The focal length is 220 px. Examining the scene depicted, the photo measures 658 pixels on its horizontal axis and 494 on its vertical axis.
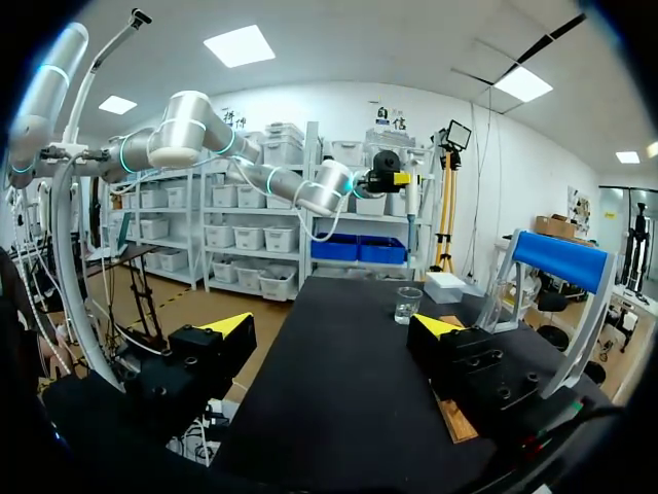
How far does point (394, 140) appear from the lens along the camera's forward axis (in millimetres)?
2249

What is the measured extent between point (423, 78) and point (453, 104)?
1.948 ft

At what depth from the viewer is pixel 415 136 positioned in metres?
2.24

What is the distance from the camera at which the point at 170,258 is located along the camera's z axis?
2198mm

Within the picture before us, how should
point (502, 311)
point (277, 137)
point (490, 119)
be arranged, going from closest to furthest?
point (502, 311) → point (277, 137) → point (490, 119)

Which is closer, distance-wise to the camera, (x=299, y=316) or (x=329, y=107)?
(x=299, y=316)

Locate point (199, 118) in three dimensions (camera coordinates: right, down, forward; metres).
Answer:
(-0.309, -0.281, 0.374)

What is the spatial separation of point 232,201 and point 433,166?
6.613 feet

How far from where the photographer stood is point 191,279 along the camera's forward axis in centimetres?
212.8

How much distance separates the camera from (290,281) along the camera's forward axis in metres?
2.00

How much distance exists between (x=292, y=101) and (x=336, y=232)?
1733 mm

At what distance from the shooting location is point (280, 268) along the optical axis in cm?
222.3

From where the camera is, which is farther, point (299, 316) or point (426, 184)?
point (426, 184)

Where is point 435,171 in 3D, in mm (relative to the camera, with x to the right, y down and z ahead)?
(958, -648, 1809)

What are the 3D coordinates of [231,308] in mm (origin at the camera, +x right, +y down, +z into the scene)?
(-997, 665, 1892)

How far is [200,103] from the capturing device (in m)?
0.36

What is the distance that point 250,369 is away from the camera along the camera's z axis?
1141mm

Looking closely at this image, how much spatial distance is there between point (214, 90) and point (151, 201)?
1.76 metres

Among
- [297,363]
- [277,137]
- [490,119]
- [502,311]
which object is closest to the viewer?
[297,363]

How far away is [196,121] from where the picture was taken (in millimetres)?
369

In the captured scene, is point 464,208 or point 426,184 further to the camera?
point 464,208

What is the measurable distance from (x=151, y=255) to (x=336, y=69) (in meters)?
3.35

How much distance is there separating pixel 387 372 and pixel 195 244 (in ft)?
8.74
